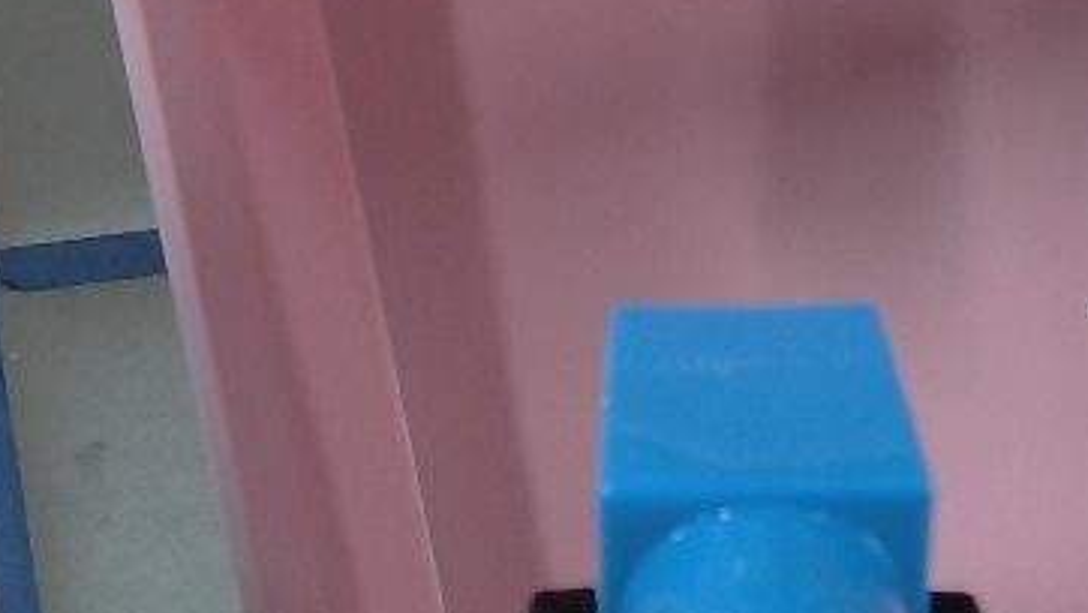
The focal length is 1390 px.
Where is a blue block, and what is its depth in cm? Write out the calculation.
Position in the image: (761, 482)
Endpoints: (602, 587), (924, 587)
Span in the image = 924 - 602 = 322 px
True span ≈ 3.1 cm
Distance = focal length · true span / span in the image = 1390 · 3.1 / 322 = 13.4 cm
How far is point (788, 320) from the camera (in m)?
0.164
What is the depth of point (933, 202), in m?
0.310
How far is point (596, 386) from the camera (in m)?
0.309
